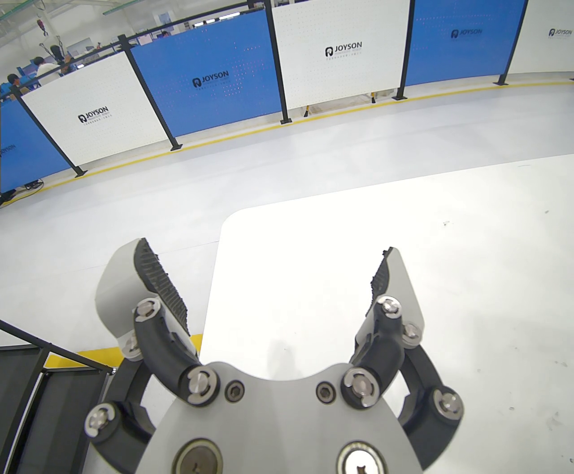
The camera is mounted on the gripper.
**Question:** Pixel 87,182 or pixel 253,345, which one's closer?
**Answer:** pixel 253,345

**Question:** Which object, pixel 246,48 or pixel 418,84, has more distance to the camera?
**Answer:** pixel 418,84

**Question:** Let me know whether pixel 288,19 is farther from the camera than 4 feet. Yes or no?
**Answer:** yes

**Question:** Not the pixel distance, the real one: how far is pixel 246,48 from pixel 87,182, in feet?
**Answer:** 8 feet

